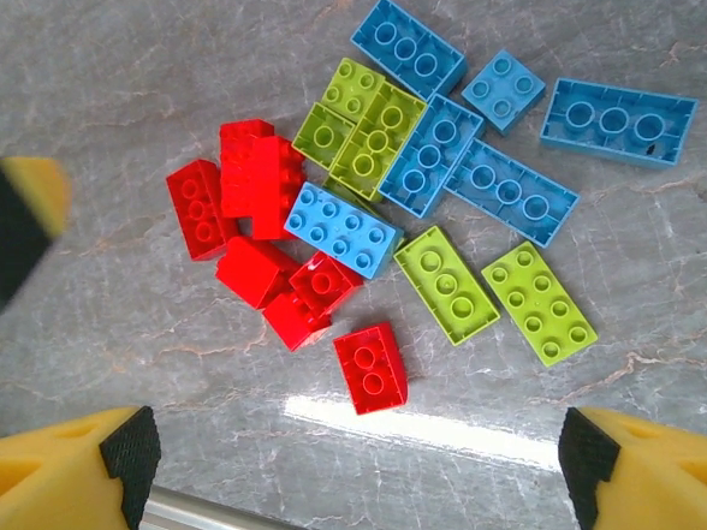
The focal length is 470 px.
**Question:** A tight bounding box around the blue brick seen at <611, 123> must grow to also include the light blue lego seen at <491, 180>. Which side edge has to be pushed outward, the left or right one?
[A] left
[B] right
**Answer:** A

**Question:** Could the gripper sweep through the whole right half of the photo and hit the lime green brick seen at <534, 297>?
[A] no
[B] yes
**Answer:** B

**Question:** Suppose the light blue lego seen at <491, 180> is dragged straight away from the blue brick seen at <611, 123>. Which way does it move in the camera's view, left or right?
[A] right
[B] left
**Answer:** B

